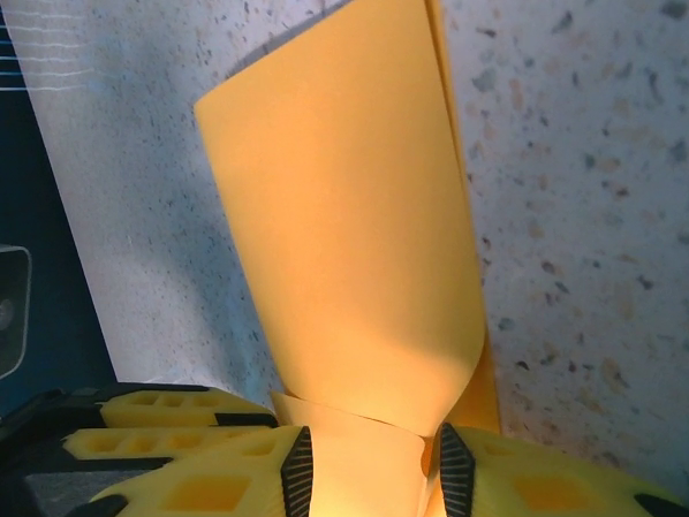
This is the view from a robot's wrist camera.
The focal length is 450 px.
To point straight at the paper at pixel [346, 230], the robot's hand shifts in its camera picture up.
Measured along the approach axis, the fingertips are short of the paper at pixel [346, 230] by 1.5 inches.
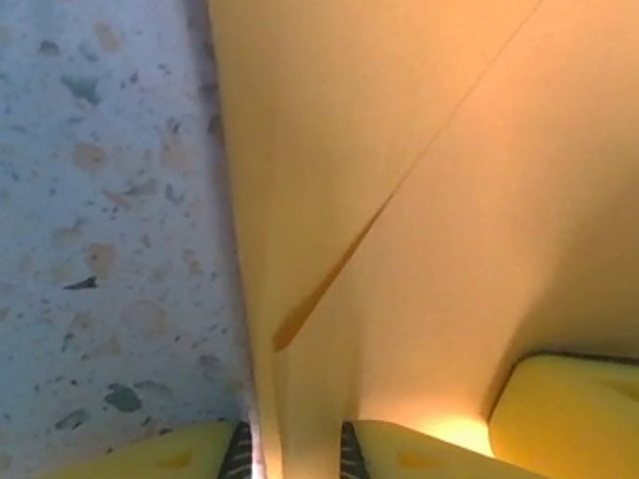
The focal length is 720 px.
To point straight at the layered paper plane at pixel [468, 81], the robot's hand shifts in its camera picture up.
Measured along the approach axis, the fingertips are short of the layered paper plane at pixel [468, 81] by 0.4 inches.
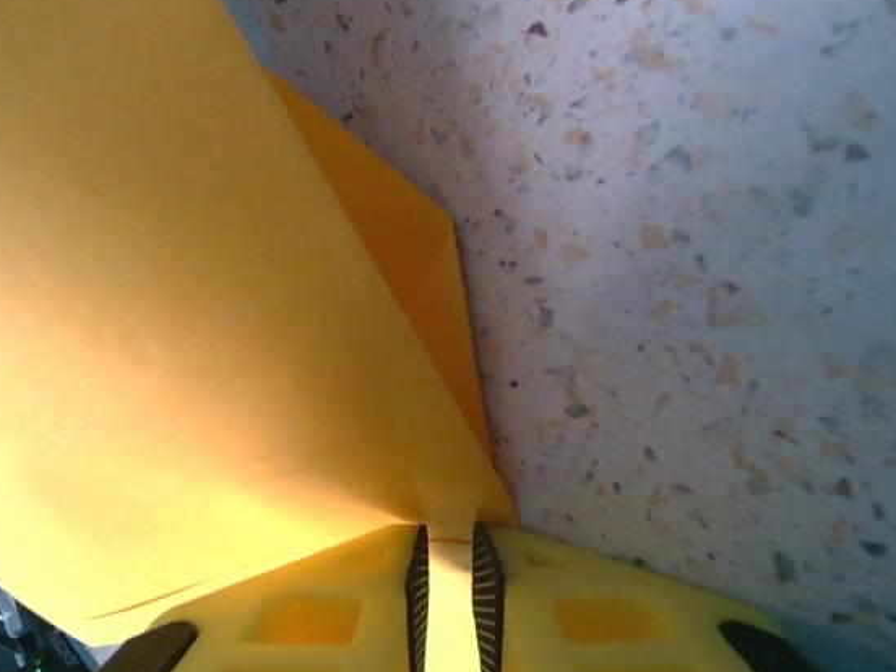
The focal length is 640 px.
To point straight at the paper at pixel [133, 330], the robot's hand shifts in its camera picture up.
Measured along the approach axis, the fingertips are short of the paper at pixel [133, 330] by 0.3 inches.
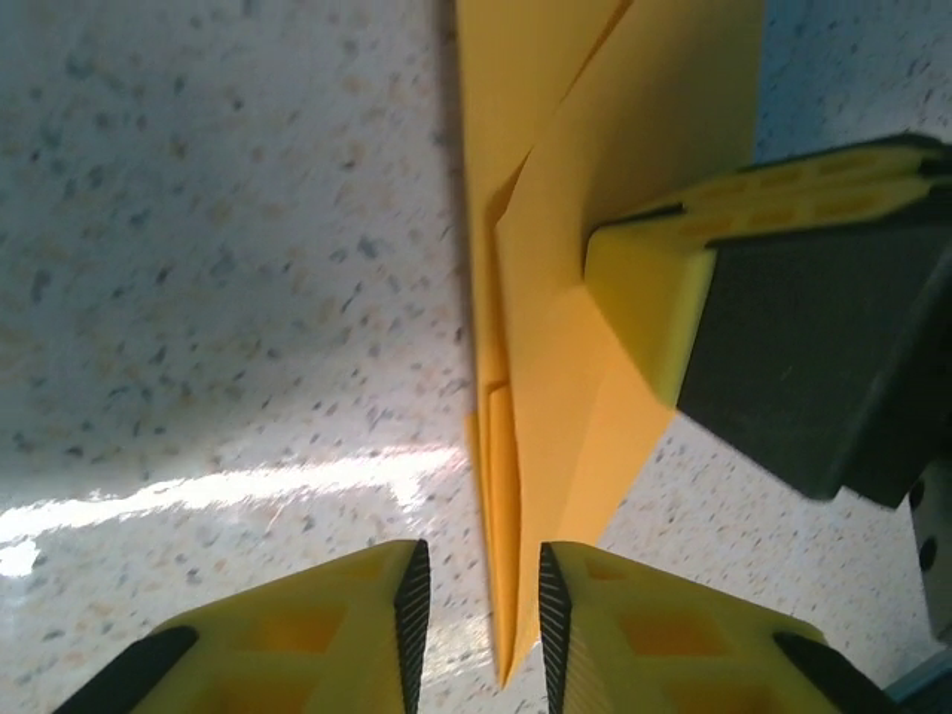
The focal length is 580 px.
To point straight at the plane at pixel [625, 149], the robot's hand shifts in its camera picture up.
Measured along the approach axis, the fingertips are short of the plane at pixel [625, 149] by 3.1 inches.
